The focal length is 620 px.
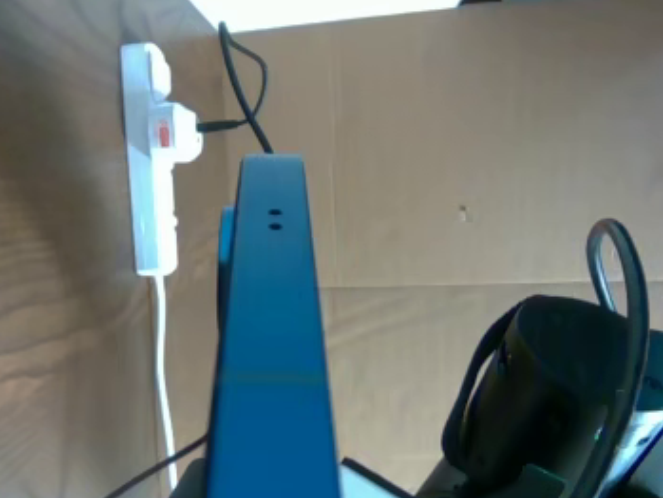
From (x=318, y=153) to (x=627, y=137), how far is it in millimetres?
440

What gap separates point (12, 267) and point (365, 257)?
2.333 feet

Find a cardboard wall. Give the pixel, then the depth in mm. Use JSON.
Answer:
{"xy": [487, 143], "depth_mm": 964}

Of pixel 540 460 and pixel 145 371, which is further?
pixel 145 371

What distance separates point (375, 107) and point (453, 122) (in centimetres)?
11.7

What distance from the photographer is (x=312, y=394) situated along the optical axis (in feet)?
0.27

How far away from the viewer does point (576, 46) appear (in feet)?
3.06

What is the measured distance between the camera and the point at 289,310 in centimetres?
9.6

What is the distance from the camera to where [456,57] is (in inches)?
37.34

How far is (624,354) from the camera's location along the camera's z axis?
0.726ft

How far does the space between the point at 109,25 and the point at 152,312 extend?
0.880 ft

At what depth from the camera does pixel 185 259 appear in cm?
70.0

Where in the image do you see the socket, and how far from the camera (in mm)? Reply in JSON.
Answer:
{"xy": [147, 160], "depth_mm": 538}

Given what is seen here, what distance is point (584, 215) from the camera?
3.181 feet

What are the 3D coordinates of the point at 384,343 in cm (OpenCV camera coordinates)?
(8.2, 15.4, 102.6)

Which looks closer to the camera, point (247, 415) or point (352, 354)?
point (247, 415)

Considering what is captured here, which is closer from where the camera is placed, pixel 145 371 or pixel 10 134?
pixel 10 134

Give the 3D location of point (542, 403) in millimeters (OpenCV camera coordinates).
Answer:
(67, 50, 208)

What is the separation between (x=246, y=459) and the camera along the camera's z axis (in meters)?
0.07
